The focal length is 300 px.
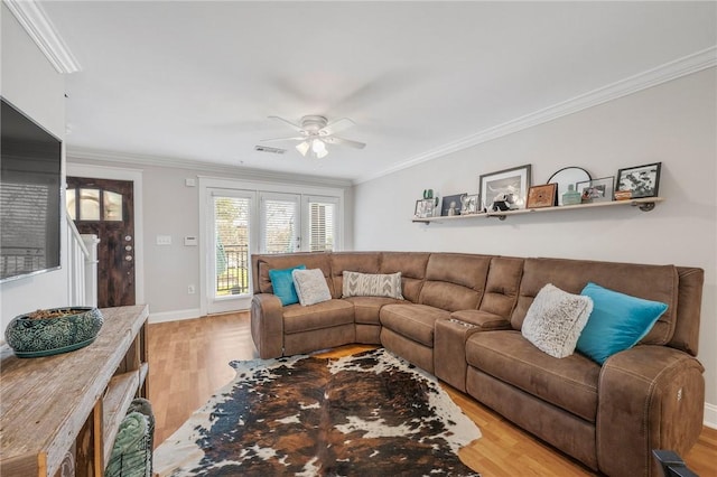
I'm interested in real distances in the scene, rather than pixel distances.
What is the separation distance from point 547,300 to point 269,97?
2626 millimetres

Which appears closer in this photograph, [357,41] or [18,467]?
[18,467]

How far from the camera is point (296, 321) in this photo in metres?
2.94

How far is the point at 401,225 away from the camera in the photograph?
4.70m

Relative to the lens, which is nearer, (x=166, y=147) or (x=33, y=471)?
(x=33, y=471)

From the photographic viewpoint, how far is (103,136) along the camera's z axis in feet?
11.1

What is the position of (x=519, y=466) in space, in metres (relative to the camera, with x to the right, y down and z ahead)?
(0.87, 1.23, 1.60)

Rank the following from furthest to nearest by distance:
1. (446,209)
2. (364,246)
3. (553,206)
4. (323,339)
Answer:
(364,246)
(446,209)
(323,339)
(553,206)

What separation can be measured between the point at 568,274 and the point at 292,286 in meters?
2.57

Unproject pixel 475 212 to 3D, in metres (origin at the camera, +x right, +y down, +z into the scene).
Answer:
(1.32, -0.30, 3.34)

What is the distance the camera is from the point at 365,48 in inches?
72.4

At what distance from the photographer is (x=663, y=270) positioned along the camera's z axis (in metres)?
1.84

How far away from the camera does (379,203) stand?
5262 millimetres

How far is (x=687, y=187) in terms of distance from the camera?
199 cm

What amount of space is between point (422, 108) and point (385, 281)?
6.54ft

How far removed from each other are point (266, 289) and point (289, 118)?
185 cm

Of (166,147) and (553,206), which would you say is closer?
(553,206)

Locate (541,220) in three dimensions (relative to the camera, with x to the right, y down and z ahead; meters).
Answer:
(1.75, -0.18, 2.84)

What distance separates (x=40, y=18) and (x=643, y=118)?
382 centimetres

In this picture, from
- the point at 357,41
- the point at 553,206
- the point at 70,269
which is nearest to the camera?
the point at 357,41

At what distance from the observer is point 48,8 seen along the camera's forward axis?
151 cm

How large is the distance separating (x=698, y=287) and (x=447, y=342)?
5.01ft

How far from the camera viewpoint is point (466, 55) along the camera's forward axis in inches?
75.5
